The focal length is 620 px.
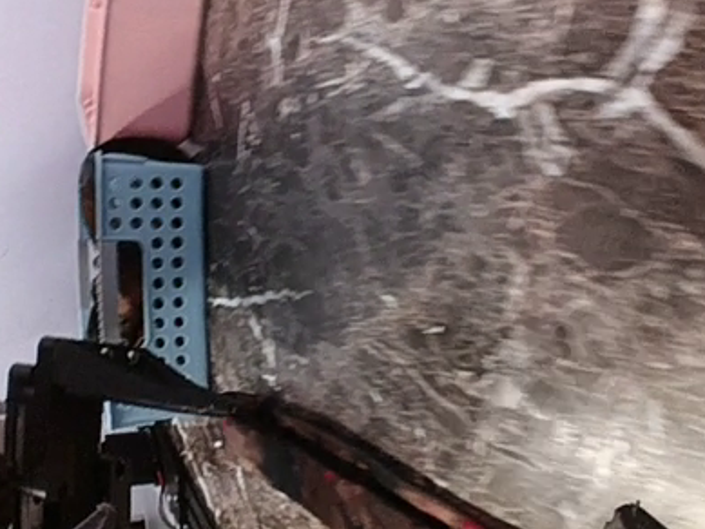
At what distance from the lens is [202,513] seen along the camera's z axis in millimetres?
525

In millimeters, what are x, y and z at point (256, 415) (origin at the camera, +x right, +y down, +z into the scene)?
(-54, 85, 341)

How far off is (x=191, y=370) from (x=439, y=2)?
34.7 centimetres

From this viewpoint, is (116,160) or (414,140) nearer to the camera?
(414,140)

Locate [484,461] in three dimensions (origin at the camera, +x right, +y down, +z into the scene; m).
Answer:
(0.041, 0.061, 0.184)

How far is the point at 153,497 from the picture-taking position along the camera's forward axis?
2.538 feet

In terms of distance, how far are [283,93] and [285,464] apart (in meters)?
0.191

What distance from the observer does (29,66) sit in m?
0.712

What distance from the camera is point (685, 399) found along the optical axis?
12.1cm

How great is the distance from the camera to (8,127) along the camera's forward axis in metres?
0.716

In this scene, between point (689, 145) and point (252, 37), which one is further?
point (252, 37)

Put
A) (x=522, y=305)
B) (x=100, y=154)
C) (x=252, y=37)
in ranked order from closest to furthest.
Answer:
(x=522, y=305)
(x=252, y=37)
(x=100, y=154)

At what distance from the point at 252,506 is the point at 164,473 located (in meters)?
0.279

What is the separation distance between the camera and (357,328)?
0.254m

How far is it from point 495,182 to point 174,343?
334 millimetres

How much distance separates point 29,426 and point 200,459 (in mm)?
302

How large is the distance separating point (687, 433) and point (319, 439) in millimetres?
196

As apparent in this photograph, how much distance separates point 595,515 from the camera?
0.144m

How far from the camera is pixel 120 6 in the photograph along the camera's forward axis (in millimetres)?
420

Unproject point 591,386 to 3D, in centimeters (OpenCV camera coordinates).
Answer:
(6.0, 3.1, 14.7)

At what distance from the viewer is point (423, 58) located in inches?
8.11

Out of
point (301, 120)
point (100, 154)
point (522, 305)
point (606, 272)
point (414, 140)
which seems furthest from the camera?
point (100, 154)

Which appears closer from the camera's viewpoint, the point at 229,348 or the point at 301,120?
the point at 301,120
